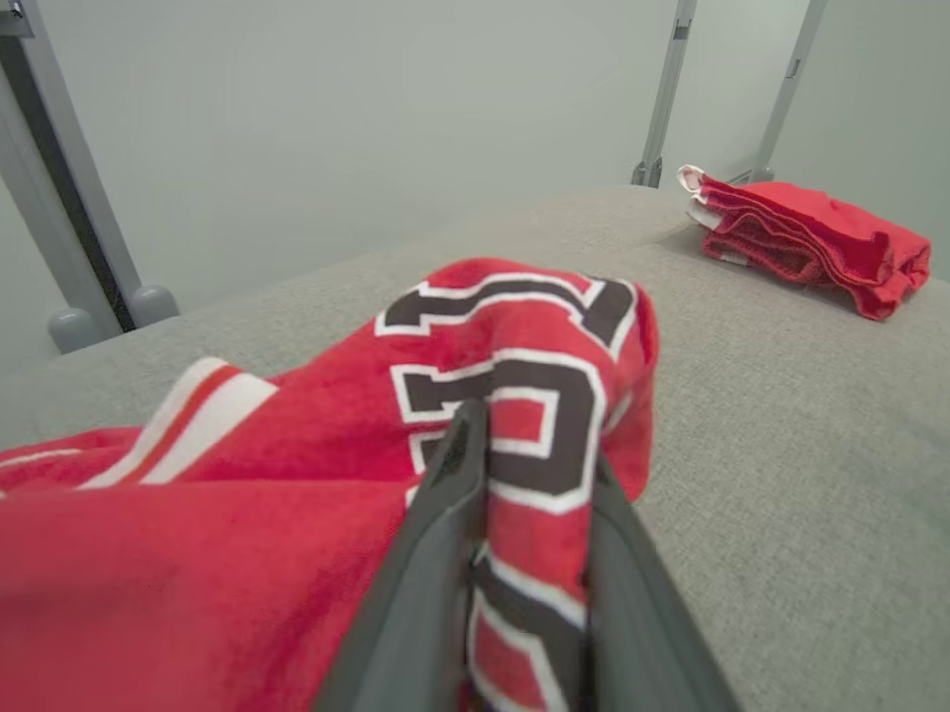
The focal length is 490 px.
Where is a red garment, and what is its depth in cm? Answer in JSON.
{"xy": [804, 233], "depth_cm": 30.7}
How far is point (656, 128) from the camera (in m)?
1.037
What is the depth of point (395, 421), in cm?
11.6
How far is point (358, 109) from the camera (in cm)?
57.9
